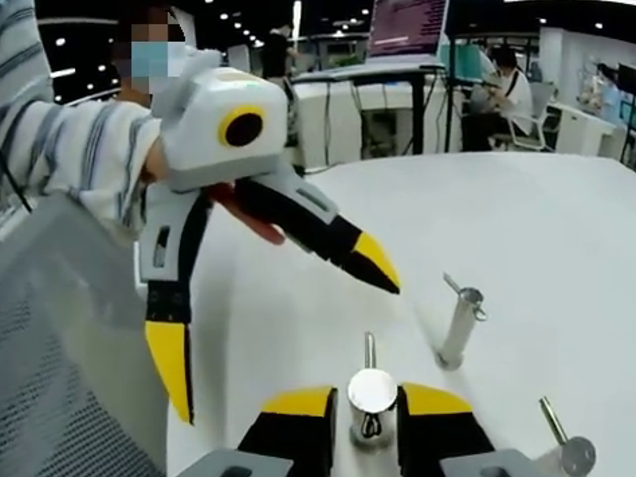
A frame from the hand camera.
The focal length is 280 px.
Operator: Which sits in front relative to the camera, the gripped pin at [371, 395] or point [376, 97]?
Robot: The gripped pin at [371, 395]
